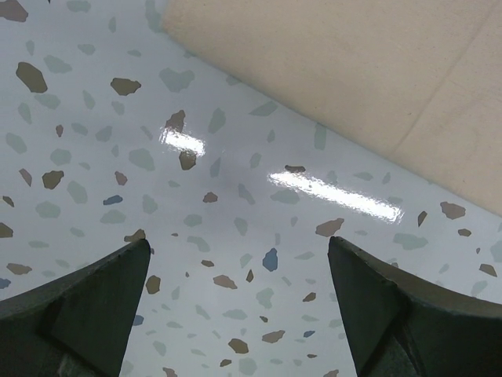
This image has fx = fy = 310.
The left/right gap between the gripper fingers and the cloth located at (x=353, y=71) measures 7cm to the right.
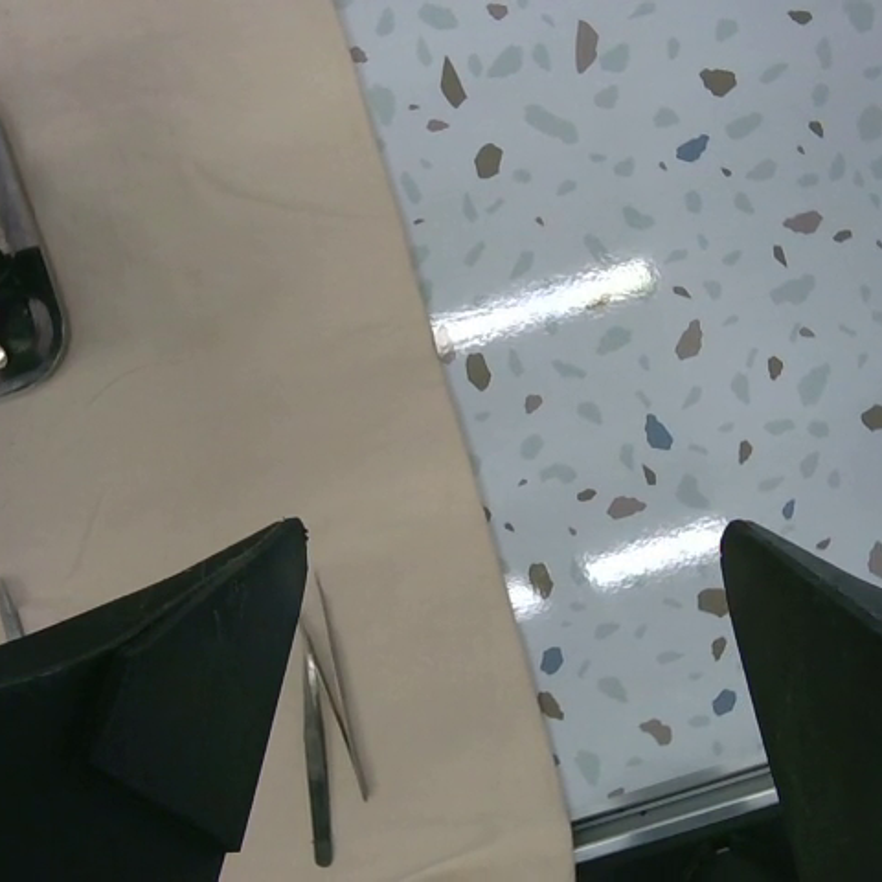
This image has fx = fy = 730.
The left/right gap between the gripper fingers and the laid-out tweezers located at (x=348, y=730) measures 9cm to the left.
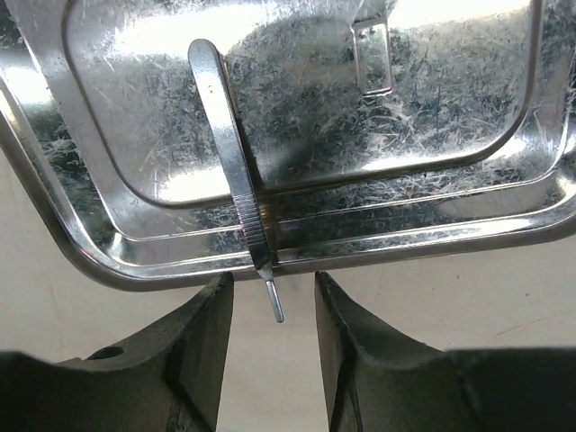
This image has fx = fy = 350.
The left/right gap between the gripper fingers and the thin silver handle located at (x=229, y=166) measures 2cm to the left.
